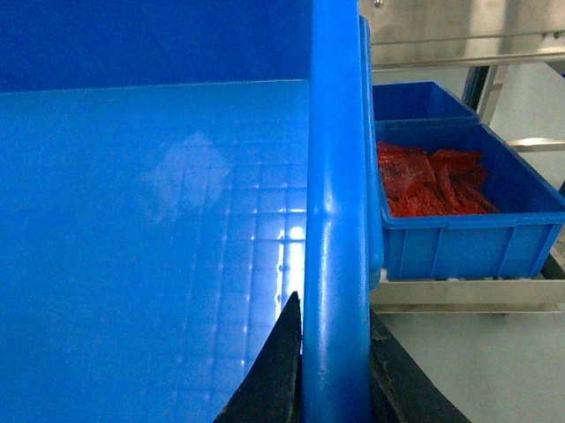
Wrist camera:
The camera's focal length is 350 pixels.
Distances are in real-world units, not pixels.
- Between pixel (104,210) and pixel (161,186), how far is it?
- approx. 4.9 cm
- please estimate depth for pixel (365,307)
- approx. 8.1 cm
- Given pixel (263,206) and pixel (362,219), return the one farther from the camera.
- pixel (263,206)
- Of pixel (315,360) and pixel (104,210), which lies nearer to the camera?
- pixel (315,360)
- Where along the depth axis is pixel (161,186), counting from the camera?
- approx. 28.6 cm
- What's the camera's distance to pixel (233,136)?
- approx. 29.8 cm
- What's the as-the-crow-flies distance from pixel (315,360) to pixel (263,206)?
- approx. 20.1 cm
